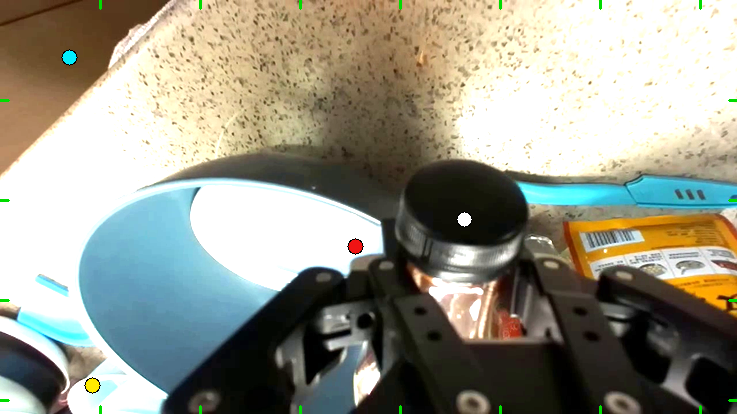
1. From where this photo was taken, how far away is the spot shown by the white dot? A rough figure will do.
5 in
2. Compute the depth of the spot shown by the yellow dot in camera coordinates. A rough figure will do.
18 in
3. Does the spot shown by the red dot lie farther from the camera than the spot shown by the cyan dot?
nope
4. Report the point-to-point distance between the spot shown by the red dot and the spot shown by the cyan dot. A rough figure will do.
26 in
